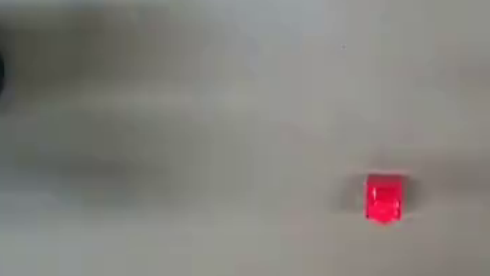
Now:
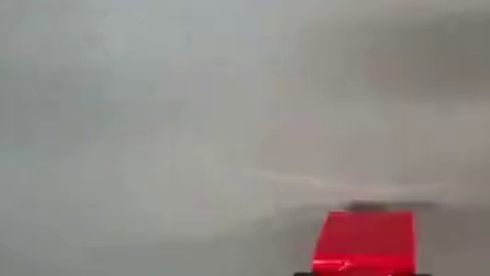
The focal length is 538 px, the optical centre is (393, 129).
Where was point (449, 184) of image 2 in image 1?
[450, 120]
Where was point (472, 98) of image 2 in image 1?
[463, 83]
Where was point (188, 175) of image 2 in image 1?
[338, 106]
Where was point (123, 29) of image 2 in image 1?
[320, 41]
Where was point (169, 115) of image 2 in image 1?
[334, 79]
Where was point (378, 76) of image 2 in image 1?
[425, 71]
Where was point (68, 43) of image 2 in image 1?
[296, 45]
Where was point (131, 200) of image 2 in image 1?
[312, 115]
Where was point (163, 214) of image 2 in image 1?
[325, 122]
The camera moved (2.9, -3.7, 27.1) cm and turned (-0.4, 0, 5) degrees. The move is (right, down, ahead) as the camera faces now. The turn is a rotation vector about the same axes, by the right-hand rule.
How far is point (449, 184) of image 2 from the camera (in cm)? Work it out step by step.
In image 1: (450, 120)
Lens distortion: small
With the camera's turn undone = (450, 120) rotated by (0.4, 0, -5) degrees = (449, 111)
Disparity in y = 111 − 184 = -73 px
Pixels from centre = 111 − 129 = -18 px
Depth = (focal length × move down − pixels from centre × move ahead) / disparity = (538 × (-3.7) − (-18) × 27.1) / (-73) = (-1990.6 − (-487.8)) / (-73) = -1502.8 / (-73) = 20.6 cm
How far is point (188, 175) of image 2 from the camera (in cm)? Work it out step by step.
In image 1: (338, 106)
Lens distortion: small
With the camera's turn undone = (338, 106) rotated by (0.4, 0, -5) degrees = (336, 107)
Disparity in x = 336 − 188 = 148 px
Pixels from centre = 336 − 393 = -57 px
Depth = (focal length × move right − pixels from centre × move ahead) / disparity = (538 × 2.9 − (-57) × 27.1) / 148 = (1560.2 − (-1544.7)) / 148 = 3104.9 / 148 = 21.0 cm
